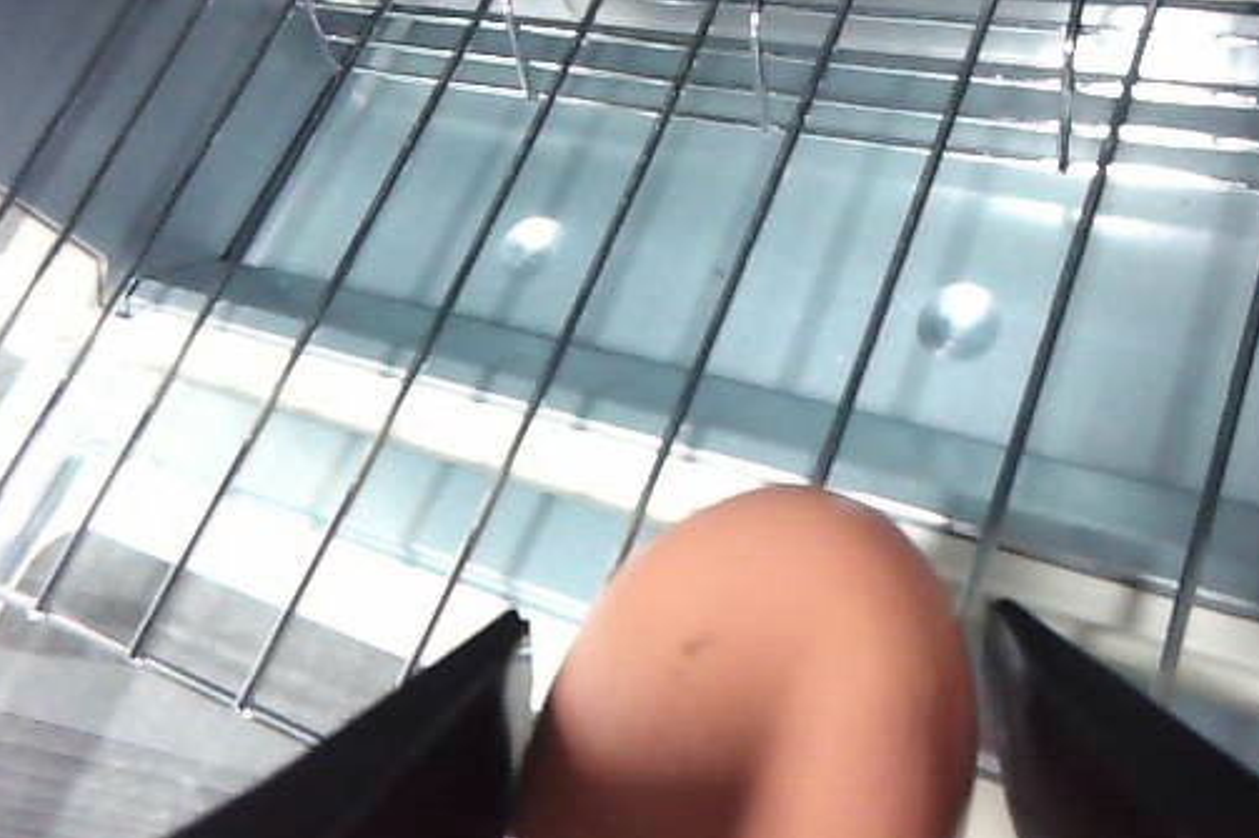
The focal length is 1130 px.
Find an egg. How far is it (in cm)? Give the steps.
Pixel: (744, 786)
Opposite edges: (536, 731), (974, 731)
Apparent span = 974 - 536 = 438 px
Physical span ≈ 4.0 cm
Distance from the camera = focal length × physical span / apparent span = 1130 × 4.0 / 438 = 10.3 cm
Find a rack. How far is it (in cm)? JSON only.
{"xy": [1245, 51], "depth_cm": 21.5}
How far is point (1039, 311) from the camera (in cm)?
21.3
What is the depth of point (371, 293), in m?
0.27
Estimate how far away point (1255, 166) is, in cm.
21.3
